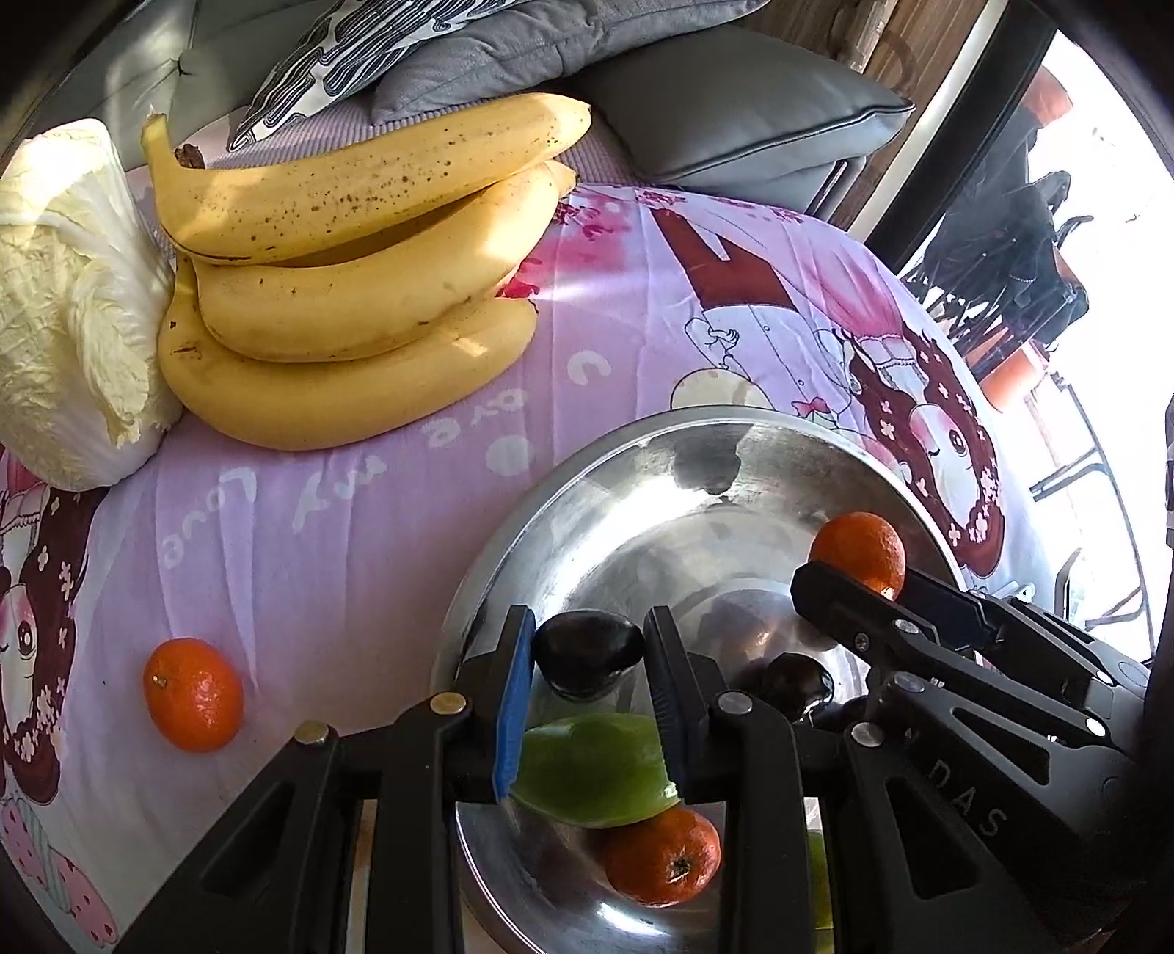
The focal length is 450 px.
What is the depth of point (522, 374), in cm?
19.3
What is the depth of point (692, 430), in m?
0.155
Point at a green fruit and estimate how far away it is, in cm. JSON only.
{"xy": [594, 771], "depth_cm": 10.8}
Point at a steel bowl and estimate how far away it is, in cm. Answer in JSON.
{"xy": [588, 483], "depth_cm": 14.3}
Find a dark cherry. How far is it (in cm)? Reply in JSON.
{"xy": [588, 649], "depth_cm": 10.2}
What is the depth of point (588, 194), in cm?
27.5
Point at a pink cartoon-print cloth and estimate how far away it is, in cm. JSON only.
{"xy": [330, 528], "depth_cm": 14.9}
